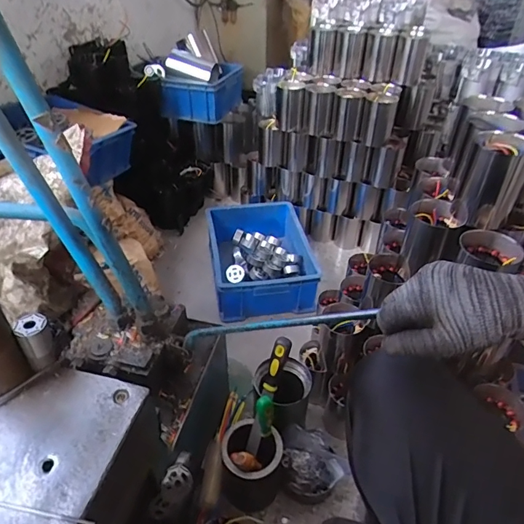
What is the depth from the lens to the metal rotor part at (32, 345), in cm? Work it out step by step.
Edge pixels: (24, 315), (49, 365)
Actual size across the line of sight ≈ 7.1 cm
Size in the image = sqrt((49 - 24)^2 + (365 - 315)^2) = 56 px
Focal length ≈ 420 px
Distance from the camera = focal length * actual size / size in the image = 420 * 7.1 / 56 = 53.2 cm
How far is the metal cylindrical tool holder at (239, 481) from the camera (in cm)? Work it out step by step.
Edge pixels: (250, 417), (249, 512)
Actual size across the line of sight ≈ 18.4 cm
Size in the image = sqrt((250 - 249)^2 + (512 - 417)^2) = 95 px
Distance from the camera = focal length * actual size / size in the image = 420 * 18.4 / 95 = 81.3 cm
